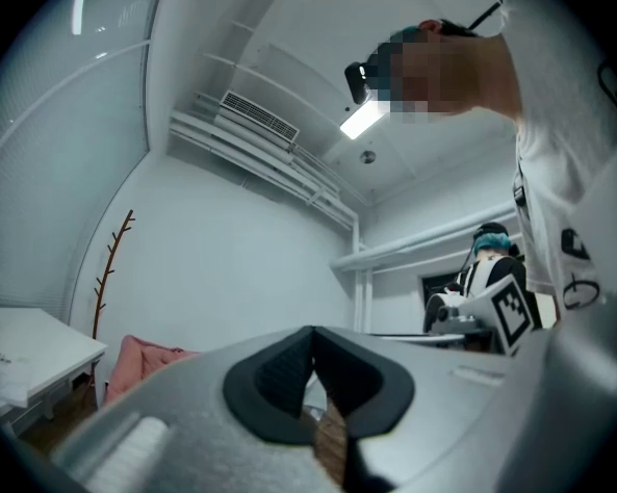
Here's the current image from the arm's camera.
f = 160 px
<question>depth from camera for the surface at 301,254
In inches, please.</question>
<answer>Roughly 93.6 in.</answer>
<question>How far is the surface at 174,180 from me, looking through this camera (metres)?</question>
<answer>Roughly 1.501 m.</answer>
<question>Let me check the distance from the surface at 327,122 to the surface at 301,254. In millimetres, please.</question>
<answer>Roughly 1992 mm.</answer>
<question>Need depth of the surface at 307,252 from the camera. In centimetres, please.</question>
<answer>Roughly 246.1 cm.</answer>
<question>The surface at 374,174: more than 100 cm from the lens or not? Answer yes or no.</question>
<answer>Yes.</answer>
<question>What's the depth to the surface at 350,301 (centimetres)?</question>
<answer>Roughly 273.7 cm.</answer>
